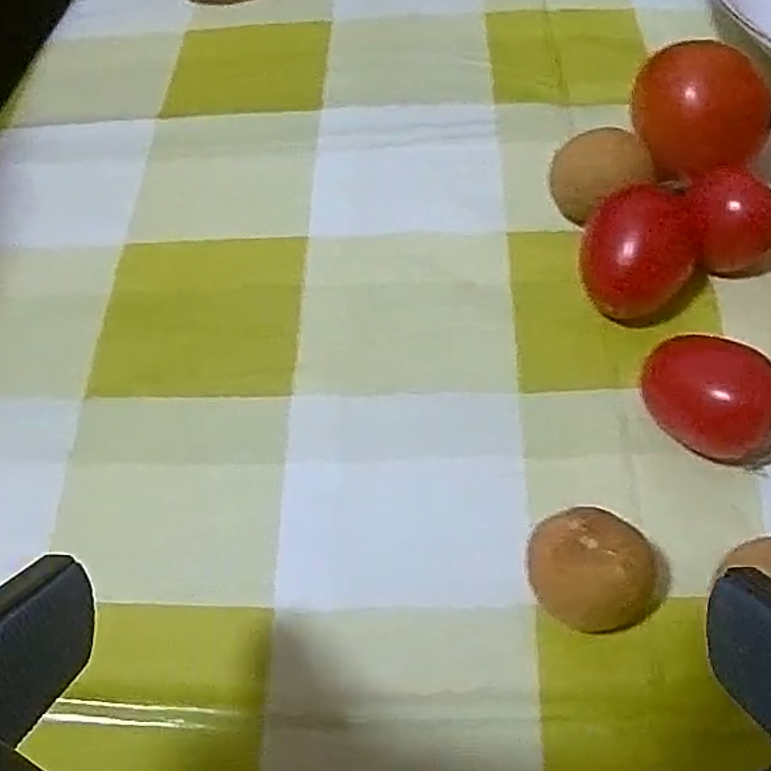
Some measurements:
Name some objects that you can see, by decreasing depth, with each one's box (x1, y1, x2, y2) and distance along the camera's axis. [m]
1. brown round fruit: [548, 127, 656, 225]; 0.265 m
2. red tomato: [579, 184, 697, 321]; 0.243 m
3. brown round fruit: [526, 506, 660, 633]; 0.192 m

